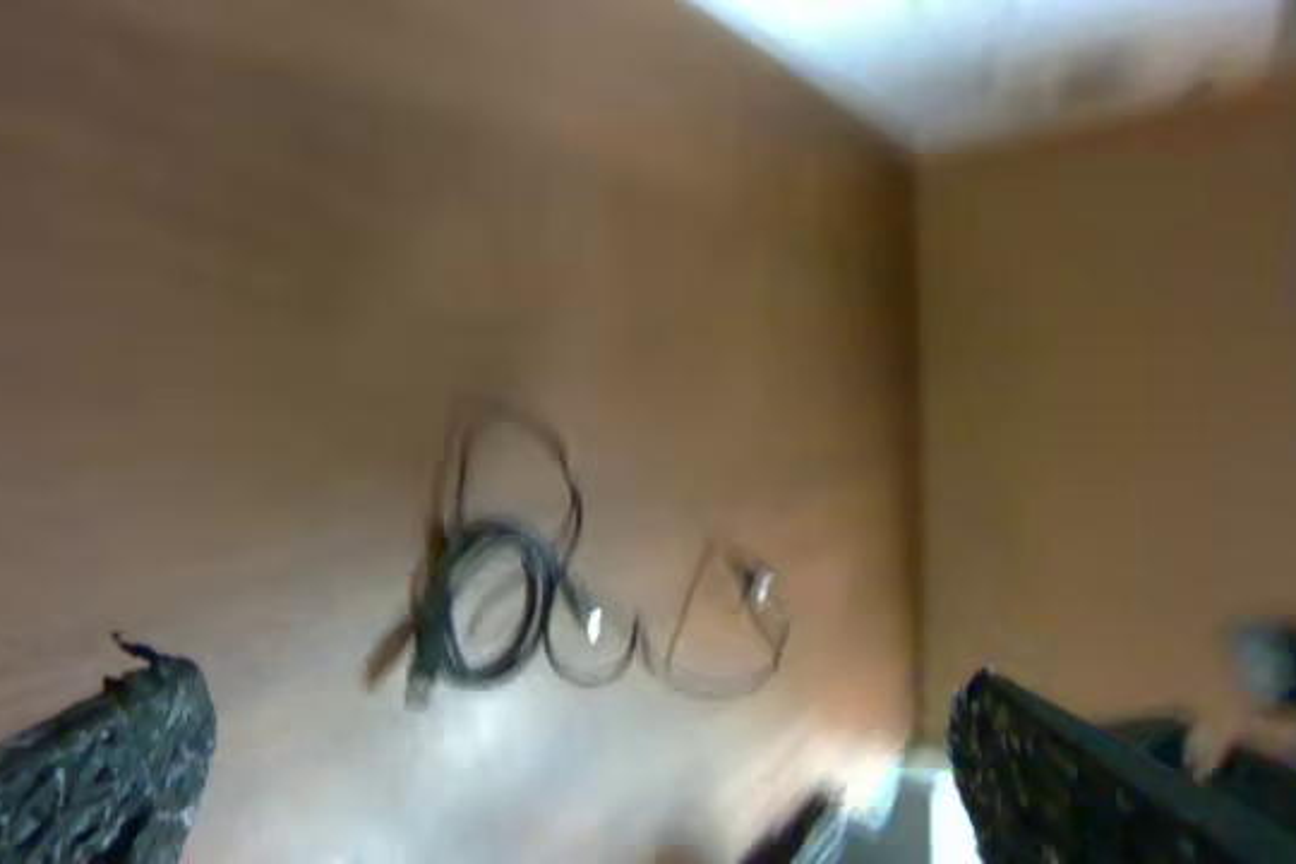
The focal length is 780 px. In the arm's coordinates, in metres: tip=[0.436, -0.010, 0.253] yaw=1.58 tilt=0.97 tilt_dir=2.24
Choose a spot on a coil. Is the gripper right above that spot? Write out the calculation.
Coil: at (498, 591)
Spot straight below the gripper: (11, 559)
Error right in the image ≈ 0.235 m
Error up in the image ≈ -0.032 m
Image right, in the arm's axes = (cos(yaw), sin(yaw)) = (cos(1.58), sin(1.58)) = (-0.009, 1.000)
Image up, in the arm's axes = (-sin(yaw), cos(yaw)) = (-1.000, -0.009)
Move = error right × image right + error up × image up = 0.235 × (-0.009, 1.000) + (-0.032) × (-1.000, -0.009) = (0.030, 0.235) m
New position = tip + move = (0.436, -0.010) + (0.030, 0.235) = (0.466, 0.225) m
Length of the move = √(0.030² + 0.235²) = 0.237 m
Lined up (within 0.02 m)? 0.237 ≥ 0.02, so no
